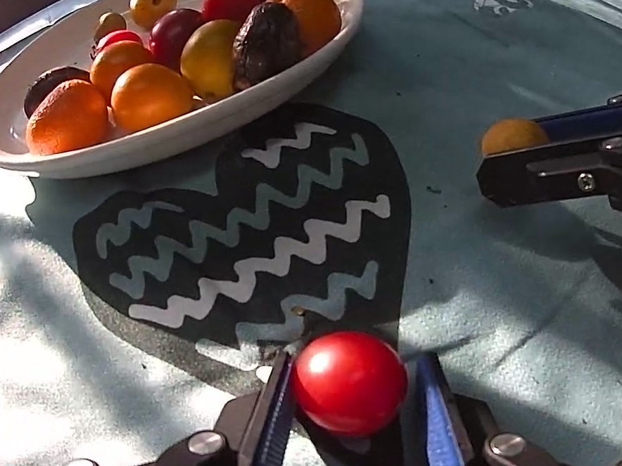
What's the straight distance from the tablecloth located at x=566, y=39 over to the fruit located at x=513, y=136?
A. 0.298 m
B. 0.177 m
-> B
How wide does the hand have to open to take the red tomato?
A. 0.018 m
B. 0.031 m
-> B
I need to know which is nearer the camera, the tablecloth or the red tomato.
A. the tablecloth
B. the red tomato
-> B
